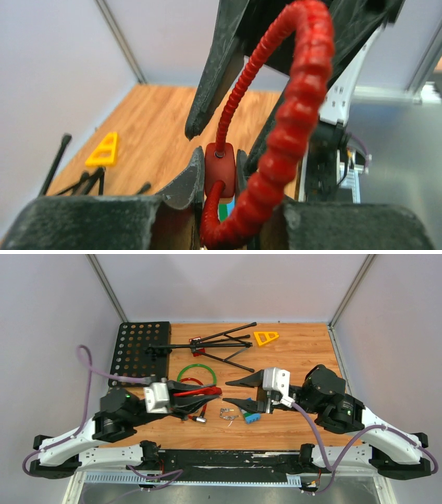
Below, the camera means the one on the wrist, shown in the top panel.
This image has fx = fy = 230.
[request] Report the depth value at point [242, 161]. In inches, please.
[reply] 4.6 inches
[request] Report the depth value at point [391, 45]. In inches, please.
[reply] 24.3 inches
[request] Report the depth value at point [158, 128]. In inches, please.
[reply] 30.0 inches
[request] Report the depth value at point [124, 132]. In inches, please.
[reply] 30.7 inches
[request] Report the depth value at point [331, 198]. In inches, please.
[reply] 19.9 inches
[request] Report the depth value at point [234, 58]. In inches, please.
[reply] 4.2 inches
